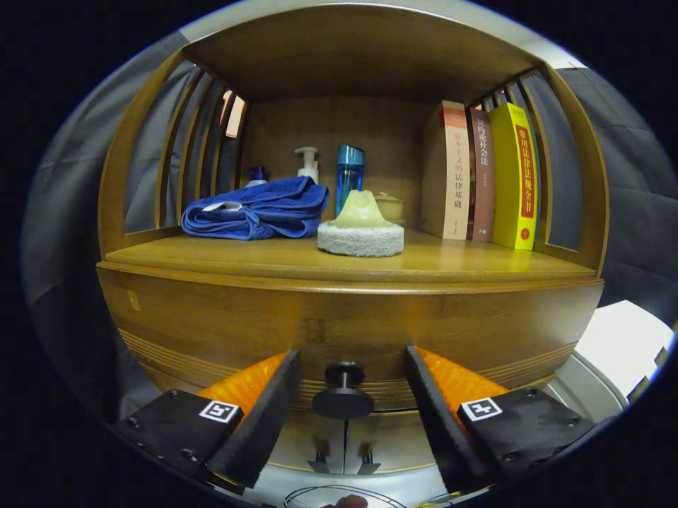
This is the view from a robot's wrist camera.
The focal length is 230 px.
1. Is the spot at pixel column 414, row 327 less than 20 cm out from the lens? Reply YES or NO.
YES
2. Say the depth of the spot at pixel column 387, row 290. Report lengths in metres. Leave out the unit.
0.132
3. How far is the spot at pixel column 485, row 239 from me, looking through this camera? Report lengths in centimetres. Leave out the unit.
31.9
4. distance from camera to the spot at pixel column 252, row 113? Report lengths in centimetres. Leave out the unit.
44.5
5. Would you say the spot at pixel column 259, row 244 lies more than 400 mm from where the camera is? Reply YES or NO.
NO
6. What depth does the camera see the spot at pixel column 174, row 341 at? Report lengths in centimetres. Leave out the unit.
14.7
